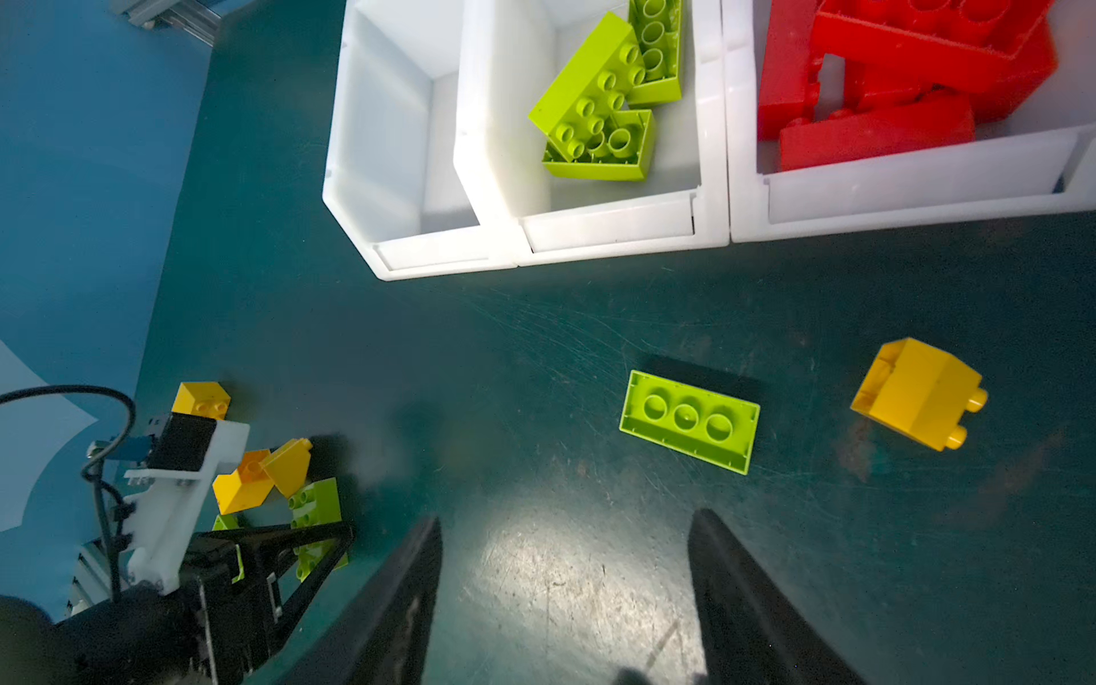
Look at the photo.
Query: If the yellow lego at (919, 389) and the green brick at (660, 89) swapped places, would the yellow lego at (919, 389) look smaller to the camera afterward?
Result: Yes
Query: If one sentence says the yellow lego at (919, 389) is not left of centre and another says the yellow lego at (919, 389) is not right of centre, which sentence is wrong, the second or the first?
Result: The second
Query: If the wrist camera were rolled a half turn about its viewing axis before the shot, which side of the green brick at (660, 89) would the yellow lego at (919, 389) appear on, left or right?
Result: Left
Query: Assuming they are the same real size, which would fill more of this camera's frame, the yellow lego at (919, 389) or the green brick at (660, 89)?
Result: The yellow lego
